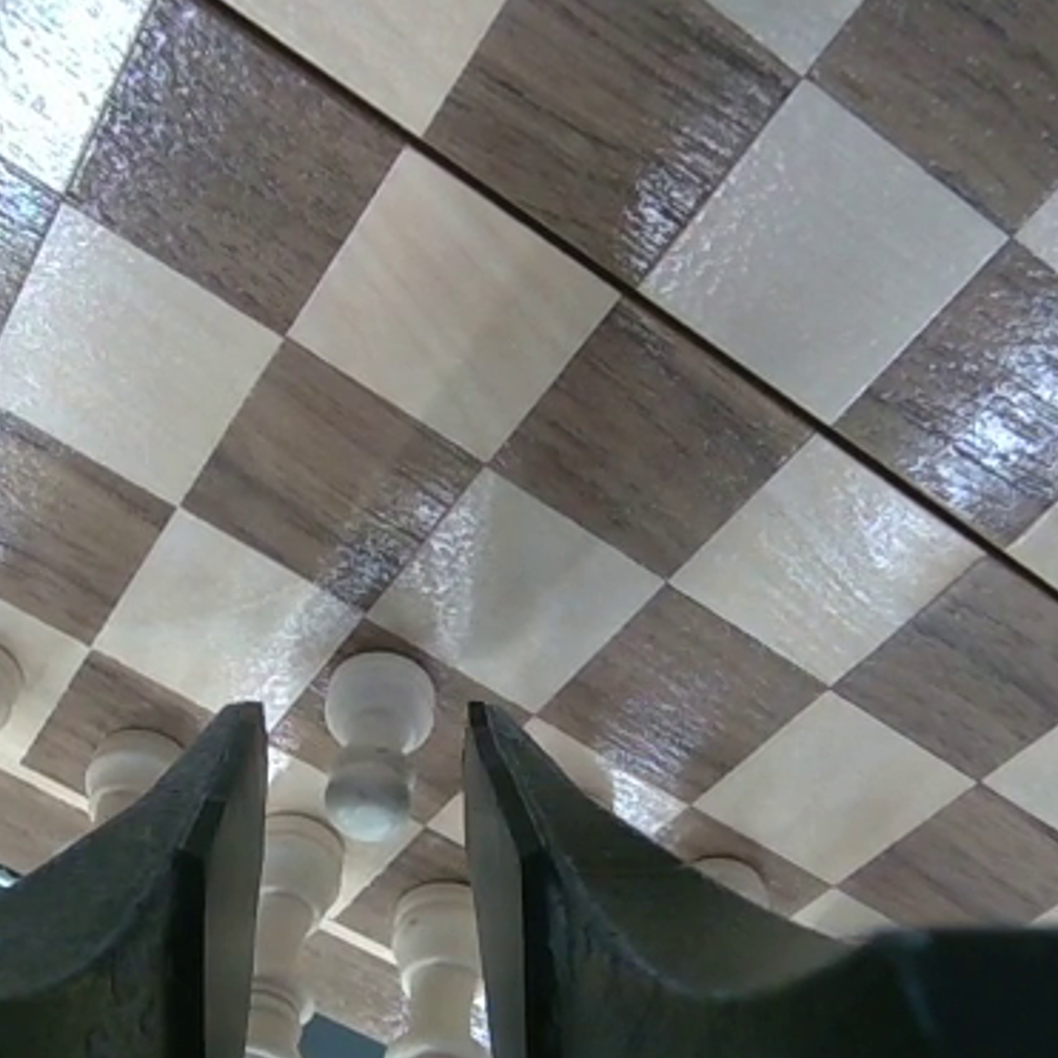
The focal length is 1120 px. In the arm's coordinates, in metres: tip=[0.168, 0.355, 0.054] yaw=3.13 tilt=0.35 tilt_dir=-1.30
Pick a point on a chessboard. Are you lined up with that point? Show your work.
Chessboard: at (720, 335)
Going straight down, the gripper lands at: (370, 668)
Gap right in the picture: about 0.042 m
Gap up in the picture: about 0.050 m
Picture right, in the arm's axes = (cos(yaw), sin(yaw)) = (cos(3.13), sin(3.13)) = (-1.000, 0.012)
Picture up, in the arm's axes = (-sin(yaw), cos(yaw)) = (-0.012, -1.000)
Move = gap right * picture right + gap up * picture up = 0.042 * (-1.000, 0.012) + 0.050 * (-0.012, -1.000) = (-0.043, -0.049) m
New position = tip + move = (0.168, 0.355) + (-0.043, -0.049) = (0.125, 0.306) m
Distance to move = sqrt((-0.043)^2 + (-0.049)^2) = 0.065 m
Lined up (within 0.02 m)? 0.065 >= 0.02, so no
